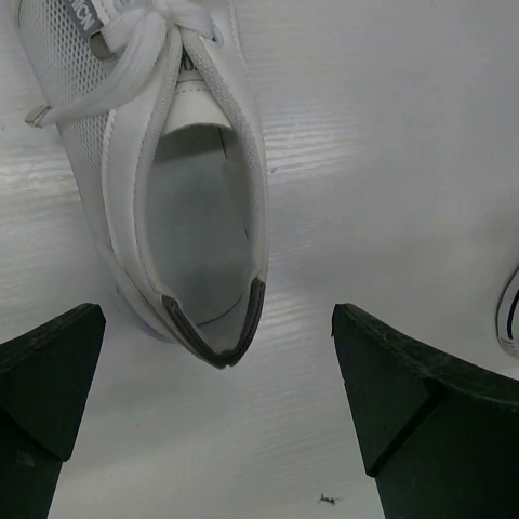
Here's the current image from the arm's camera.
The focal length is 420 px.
distance, fingertips to the white sneaker seen at (155, 116): 6.8 centimeters
